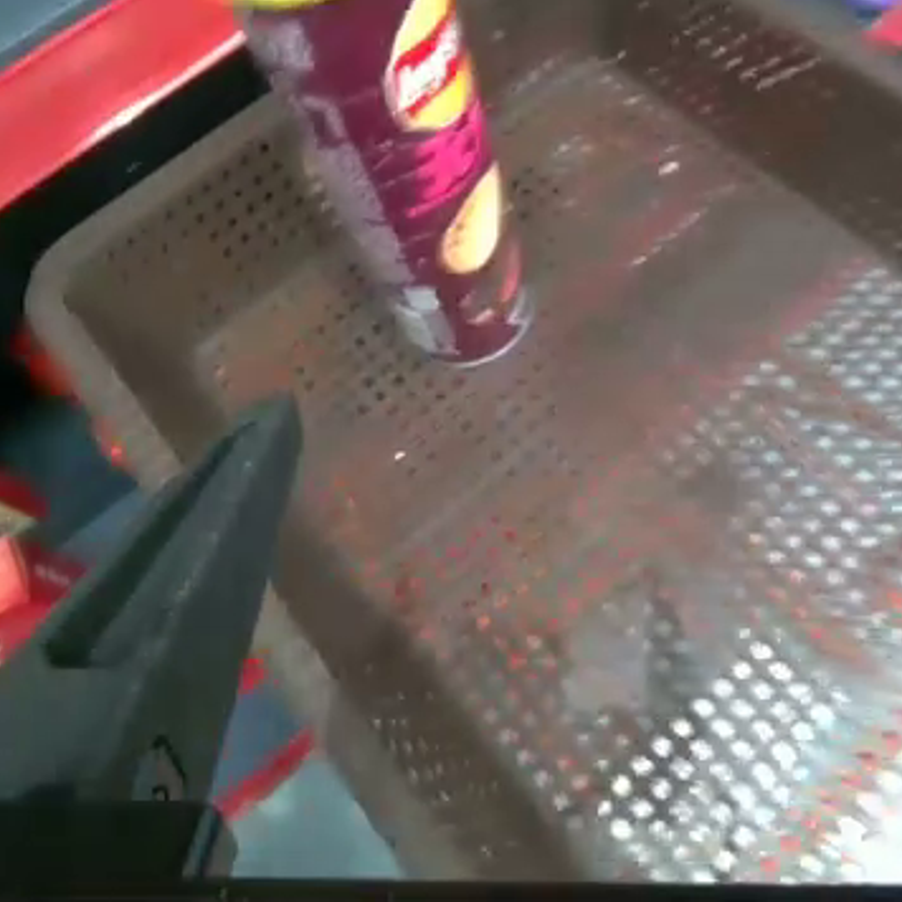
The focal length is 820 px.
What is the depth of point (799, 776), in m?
0.352
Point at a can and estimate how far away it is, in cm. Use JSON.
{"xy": [363, 57], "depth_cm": 27.7}
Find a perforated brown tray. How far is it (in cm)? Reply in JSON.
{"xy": [616, 632], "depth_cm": 37.9}
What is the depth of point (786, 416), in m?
0.409
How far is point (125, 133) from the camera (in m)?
0.374
